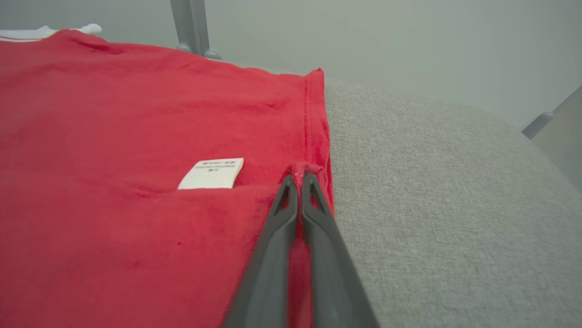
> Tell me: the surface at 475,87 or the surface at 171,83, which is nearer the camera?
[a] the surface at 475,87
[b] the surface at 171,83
b
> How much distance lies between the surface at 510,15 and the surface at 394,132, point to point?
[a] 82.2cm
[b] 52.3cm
b
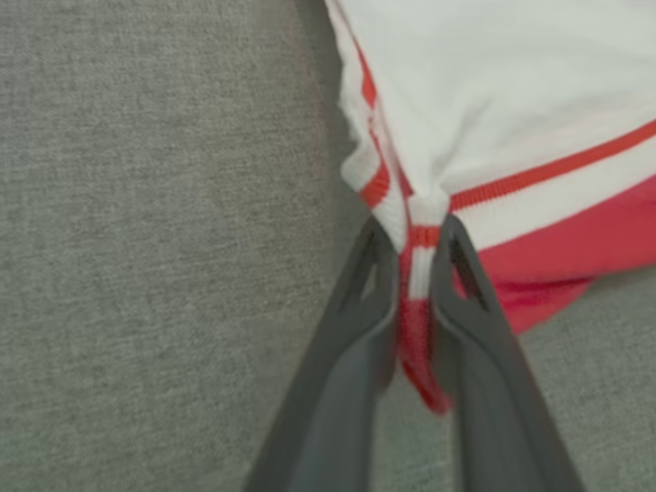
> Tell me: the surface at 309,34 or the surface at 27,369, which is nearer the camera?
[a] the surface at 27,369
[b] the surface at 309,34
a
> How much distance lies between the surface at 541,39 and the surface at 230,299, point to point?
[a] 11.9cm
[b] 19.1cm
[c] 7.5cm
a
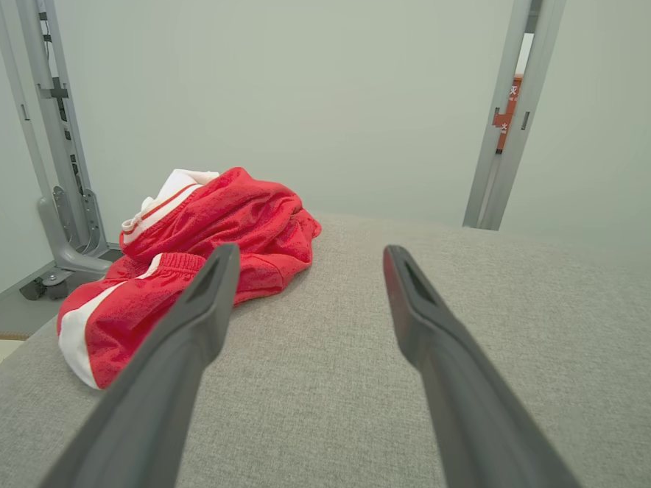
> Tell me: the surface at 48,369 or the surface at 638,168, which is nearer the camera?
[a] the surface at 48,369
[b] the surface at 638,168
a
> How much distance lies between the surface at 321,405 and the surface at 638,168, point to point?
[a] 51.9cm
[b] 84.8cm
b
